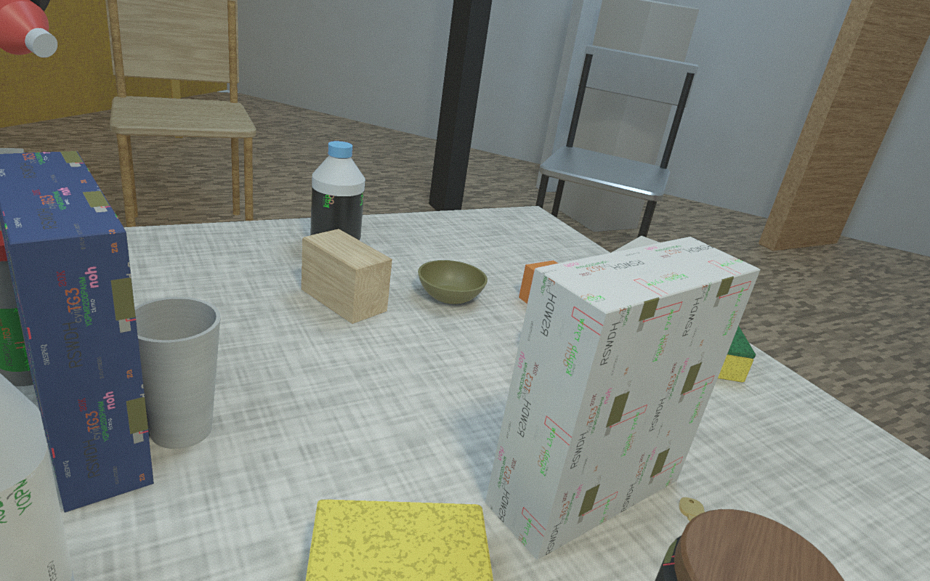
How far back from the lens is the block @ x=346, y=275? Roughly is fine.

About 0.68 m

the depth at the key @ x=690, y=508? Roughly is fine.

About 0.51 m

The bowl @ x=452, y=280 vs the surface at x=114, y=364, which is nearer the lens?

The surface at x=114, y=364

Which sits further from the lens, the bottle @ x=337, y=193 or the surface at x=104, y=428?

The bottle @ x=337, y=193

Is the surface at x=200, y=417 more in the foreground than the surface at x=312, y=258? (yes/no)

Yes

